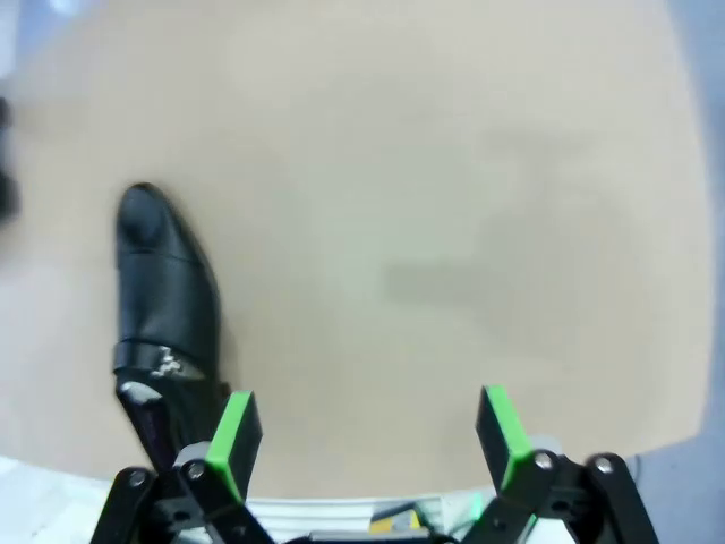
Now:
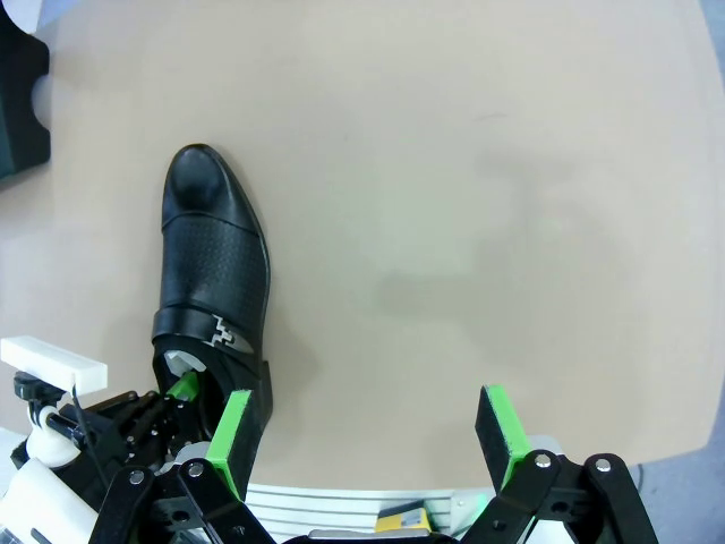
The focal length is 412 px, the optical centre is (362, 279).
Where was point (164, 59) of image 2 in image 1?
[105, 102]
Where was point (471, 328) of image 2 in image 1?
[419, 336]
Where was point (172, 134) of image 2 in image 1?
[119, 174]
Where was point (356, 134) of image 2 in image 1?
[283, 154]
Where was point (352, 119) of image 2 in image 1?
[278, 140]
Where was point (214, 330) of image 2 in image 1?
[163, 360]
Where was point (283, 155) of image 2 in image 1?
[218, 184]
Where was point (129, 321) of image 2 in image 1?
[105, 353]
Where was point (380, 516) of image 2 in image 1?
[372, 519]
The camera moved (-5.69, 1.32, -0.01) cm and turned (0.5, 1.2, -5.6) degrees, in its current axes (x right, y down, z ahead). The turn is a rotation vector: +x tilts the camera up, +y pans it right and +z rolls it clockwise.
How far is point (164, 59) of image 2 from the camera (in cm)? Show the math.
In image 1: (105, 102)
Lens distortion: too large to triangulate
Estimated depth ≈ 33.4 cm
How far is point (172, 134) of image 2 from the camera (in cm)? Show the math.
In image 1: (119, 174)
Lens distortion: too large to triangulate
Estimated depth ≈ 34.7 cm
